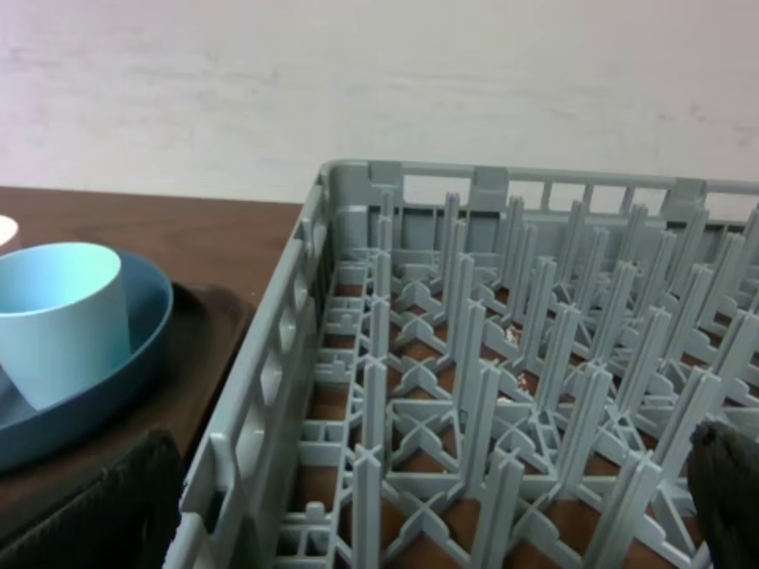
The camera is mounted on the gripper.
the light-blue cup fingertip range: 26 centimetres
